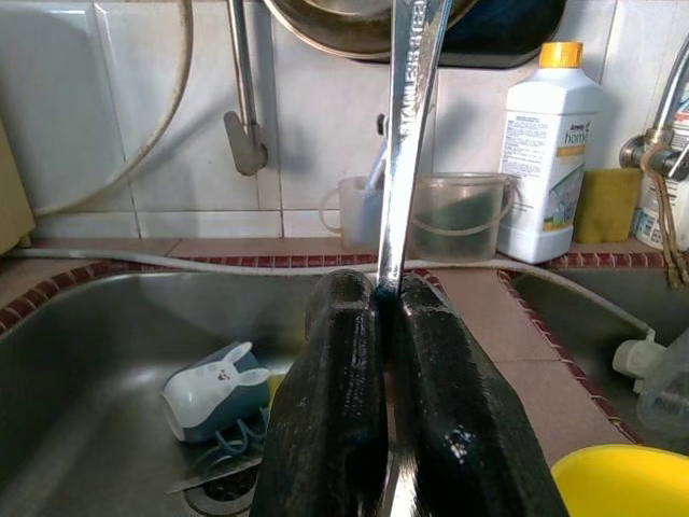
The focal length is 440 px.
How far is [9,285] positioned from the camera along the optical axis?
43.4cm

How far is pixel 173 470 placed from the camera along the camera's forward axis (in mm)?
427

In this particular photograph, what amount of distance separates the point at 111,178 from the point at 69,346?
0.199 metres

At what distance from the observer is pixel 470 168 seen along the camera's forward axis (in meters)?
0.535

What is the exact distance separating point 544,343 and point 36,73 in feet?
1.932

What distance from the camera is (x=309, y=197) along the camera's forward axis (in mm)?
545

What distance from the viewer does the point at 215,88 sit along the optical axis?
490 mm

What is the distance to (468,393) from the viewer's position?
6.1cm

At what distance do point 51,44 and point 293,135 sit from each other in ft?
0.909

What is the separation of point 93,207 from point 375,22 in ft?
1.317

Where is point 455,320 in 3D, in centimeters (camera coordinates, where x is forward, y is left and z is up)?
(7.5, -1.9, -1.1)

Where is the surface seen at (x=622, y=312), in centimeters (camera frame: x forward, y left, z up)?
(50.1, -31.7, -6.5)

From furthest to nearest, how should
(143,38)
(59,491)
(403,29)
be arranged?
1. (143,38)
2. (59,491)
3. (403,29)

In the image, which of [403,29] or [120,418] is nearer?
[403,29]

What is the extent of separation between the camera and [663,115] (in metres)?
0.486

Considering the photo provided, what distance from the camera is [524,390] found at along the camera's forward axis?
0.953ft

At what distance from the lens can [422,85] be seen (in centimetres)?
8.3

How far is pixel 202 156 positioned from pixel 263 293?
0.181m

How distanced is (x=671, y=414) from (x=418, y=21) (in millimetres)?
521

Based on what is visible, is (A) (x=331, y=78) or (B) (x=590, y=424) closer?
(B) (x=590, y=424)

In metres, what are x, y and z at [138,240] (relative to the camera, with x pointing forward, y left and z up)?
(0.549, 0.268, 0.020)

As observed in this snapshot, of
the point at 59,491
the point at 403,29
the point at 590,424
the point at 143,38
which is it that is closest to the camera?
the point at 403,29
